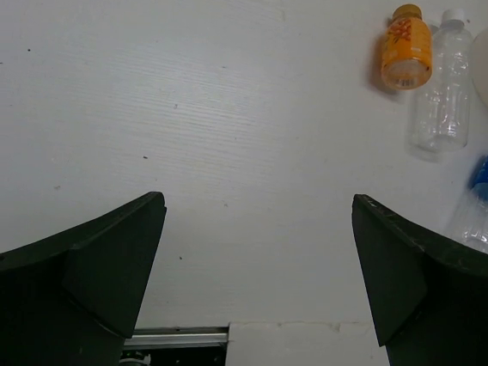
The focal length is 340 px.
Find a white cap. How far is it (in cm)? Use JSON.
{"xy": [455, 14], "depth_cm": 48.9}
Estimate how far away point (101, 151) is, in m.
0.342
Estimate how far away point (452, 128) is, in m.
0.458
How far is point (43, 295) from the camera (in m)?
0.072
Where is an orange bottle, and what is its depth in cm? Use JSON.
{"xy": [407, 44], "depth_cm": 42.2}
